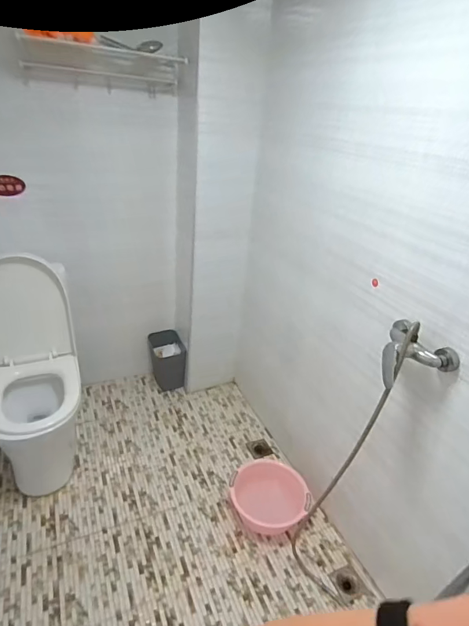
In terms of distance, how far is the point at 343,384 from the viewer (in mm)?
1327

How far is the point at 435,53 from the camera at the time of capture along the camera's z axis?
0.901 metres

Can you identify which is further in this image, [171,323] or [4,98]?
[171,323]

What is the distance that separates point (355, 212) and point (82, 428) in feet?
4.587

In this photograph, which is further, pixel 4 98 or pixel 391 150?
pixel 4 98

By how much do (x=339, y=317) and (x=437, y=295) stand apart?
39.2 centimetres

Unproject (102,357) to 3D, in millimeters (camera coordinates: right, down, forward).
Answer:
(-659, 224, 1961)

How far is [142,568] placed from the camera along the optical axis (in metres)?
1.279

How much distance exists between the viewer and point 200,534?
1.390 metres

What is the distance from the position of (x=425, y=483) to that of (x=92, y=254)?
5.126 feet

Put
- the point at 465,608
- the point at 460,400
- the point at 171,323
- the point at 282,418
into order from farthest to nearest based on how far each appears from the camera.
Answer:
the point at 171,323, the point at 282,418, the point at 460,400, the point at 465,608

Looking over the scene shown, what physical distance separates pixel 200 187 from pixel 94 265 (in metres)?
0.643

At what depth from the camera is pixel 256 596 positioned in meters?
1.241

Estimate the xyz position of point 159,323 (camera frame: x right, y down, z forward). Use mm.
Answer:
(-388, 52, 2037)

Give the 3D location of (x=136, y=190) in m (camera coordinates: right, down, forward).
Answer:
(-0.435, -0.547, 1.756)

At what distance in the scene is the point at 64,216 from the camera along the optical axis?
5.482ft

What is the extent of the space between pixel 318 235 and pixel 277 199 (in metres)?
0.257

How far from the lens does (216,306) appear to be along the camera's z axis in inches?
70.84

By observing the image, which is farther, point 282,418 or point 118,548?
point 282,418

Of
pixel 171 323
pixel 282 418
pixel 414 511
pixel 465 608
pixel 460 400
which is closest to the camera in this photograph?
pixel 465 608

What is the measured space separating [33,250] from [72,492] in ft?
3.174

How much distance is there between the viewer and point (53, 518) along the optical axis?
1372 mm

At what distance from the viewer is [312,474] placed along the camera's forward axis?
1535 millimetres
